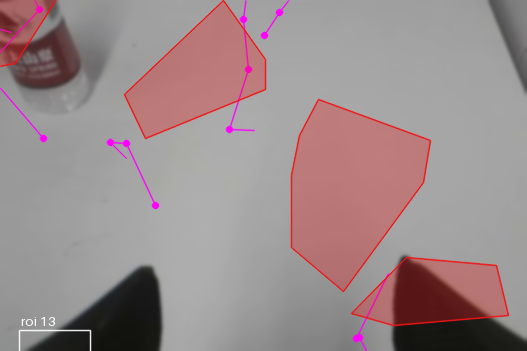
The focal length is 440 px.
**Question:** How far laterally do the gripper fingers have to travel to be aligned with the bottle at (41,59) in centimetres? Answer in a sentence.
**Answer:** The side offset from the fingertips to the bottle at (41,59) works out to 18.6 centimetres to the left.

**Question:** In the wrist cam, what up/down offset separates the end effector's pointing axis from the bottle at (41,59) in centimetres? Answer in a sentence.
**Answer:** To bring the jaws onto the bottle at (41,59) vertically in the wrist view, the gripper should travel 2.7 centimetres up.

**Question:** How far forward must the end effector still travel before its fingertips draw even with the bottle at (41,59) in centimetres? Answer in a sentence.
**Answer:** The fingertips would draw even with the bottle at (41,59) after a forward move of 28.4 centimetres.

